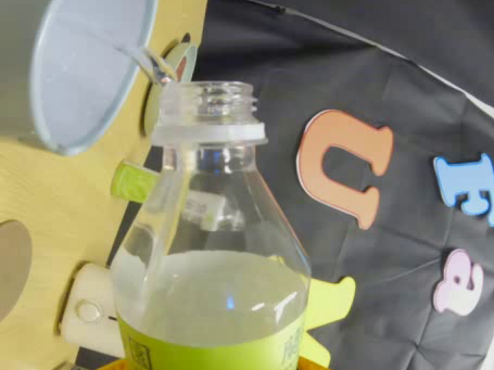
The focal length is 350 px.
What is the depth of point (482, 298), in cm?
96.4
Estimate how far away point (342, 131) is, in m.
0.873
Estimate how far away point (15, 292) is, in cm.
32.6
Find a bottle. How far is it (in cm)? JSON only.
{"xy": [211, 268], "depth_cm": 8.8}
